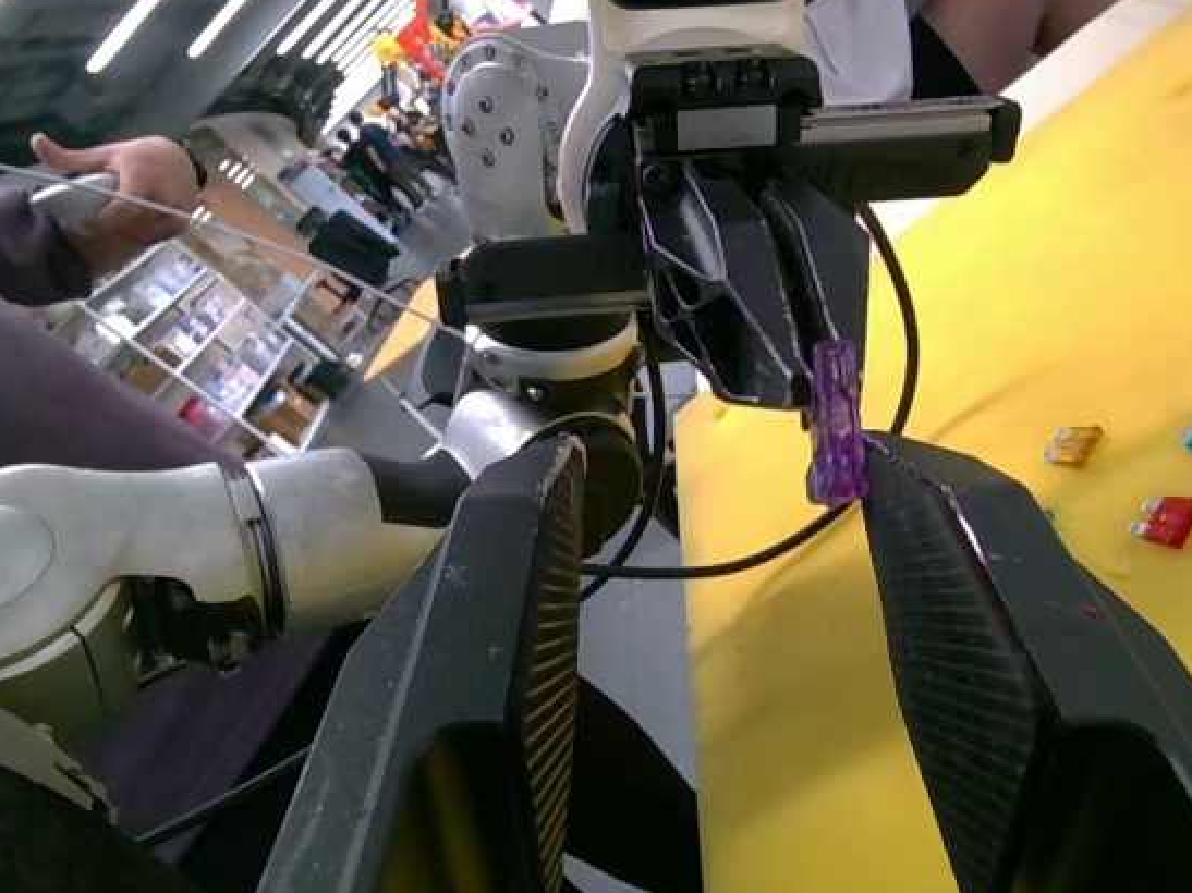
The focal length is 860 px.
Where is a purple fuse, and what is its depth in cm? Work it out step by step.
Position in the image: (831, 421)
Endpoints: (833, 340), (838, 503)
Apparent size = √((838 - 833)² + (503 - 340)²) = 163 px
Physical size ≈ 1.8 cm
Depth = focal length · physical size / apparent size = 860 · 1.8 / 163 = 9.5 cm
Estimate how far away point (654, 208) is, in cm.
15.3
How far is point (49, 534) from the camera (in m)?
0.25
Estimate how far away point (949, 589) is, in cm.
7.2
